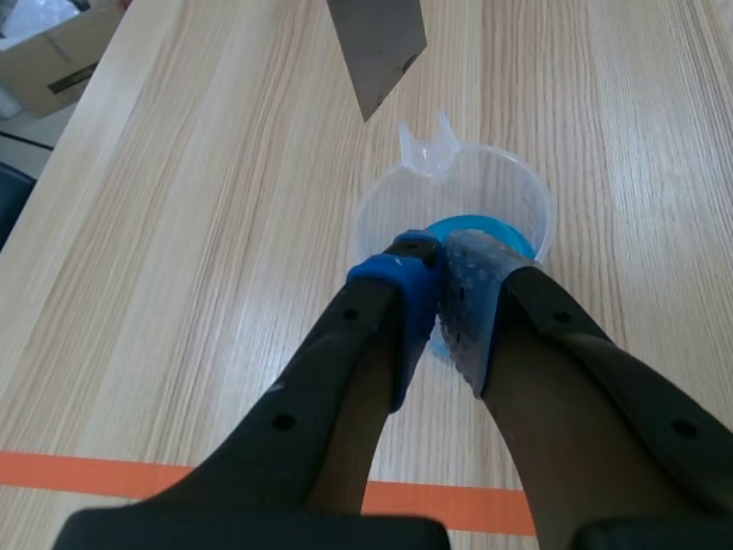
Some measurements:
Prompt: I need the actual distance from point (700, 2) to point (615, 320), not the on-screen one.
Response: 26.8 cm

Prompt: Does point (400, 171) fall at a range of less than 10 cm from the camera? (yes/no)
Response: no

Prompt: Give an estimate of the distance between point (400, 171) and point (38, 111).
Response: 214.9 cm

Prompt: Which lies at a shorter distance from the camera: point (646, 257) or point (38, 111)?
Response: point (646, 257)

Prompt: Give me the range from the camera to point (700, 2).
Response: 38.6 cm

Prompt: Compute the depth of point (615, 320) in camera coordinates.
Response: 29.0 cm

Prompt: From this vantage point, how far off is point (641, 469)?
Response: 6.0 cm

